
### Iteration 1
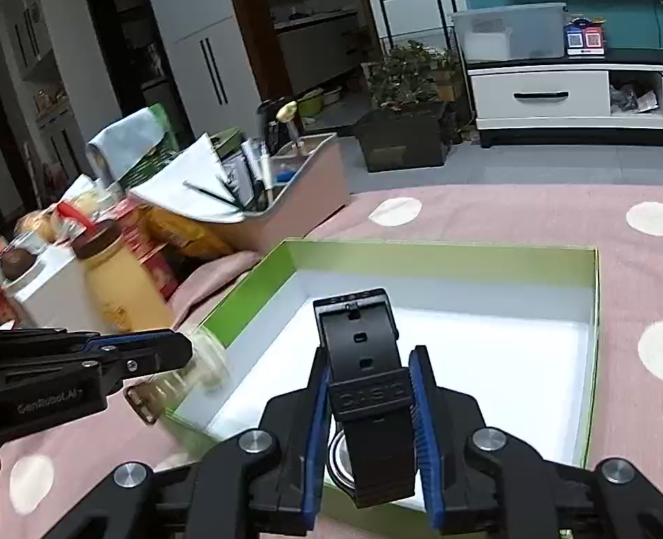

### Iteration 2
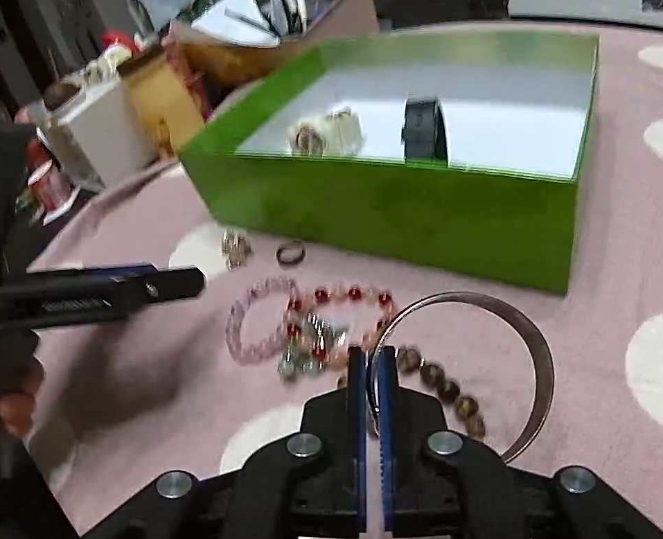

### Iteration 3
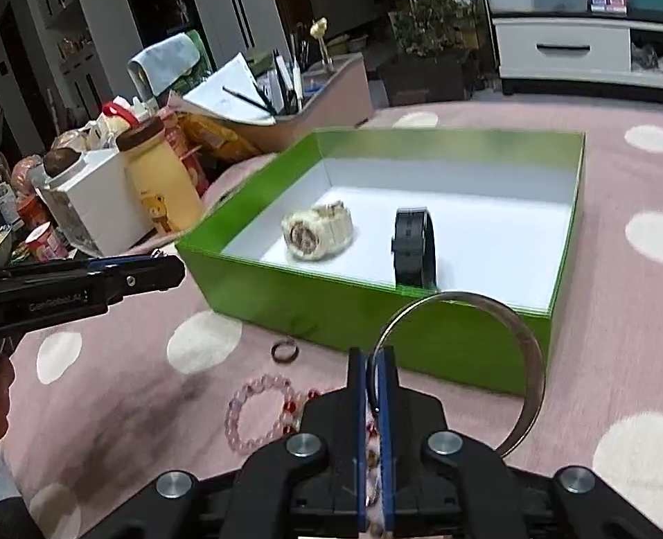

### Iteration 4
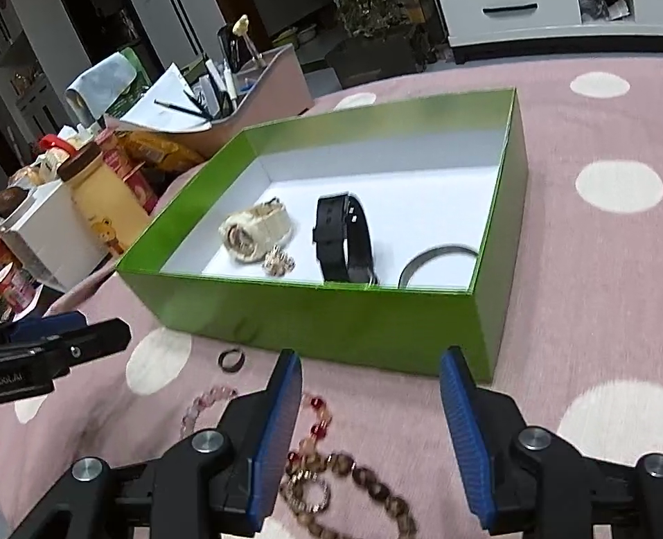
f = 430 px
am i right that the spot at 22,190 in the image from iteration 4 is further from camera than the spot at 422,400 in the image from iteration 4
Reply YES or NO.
YES
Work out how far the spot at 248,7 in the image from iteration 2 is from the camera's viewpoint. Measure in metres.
0.54 m
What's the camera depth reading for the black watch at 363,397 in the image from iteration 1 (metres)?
0.10 m
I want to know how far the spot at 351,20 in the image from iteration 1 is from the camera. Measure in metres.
3.51 m
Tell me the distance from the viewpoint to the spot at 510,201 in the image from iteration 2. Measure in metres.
0.17 m
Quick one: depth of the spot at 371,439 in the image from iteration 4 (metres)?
0.21 m
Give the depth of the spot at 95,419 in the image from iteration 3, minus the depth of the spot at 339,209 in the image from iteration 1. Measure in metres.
-0.31 m
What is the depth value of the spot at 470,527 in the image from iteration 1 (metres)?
0.06 m
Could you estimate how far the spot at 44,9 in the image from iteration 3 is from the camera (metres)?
2.98 m
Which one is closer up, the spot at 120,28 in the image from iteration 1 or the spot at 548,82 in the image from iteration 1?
the spot at 548,82 in the image from iteration 1
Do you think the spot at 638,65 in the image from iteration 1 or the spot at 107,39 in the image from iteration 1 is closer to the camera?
the spot at 638,65 in the image from iteration 1
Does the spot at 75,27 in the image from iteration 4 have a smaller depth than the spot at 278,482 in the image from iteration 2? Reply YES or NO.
NO
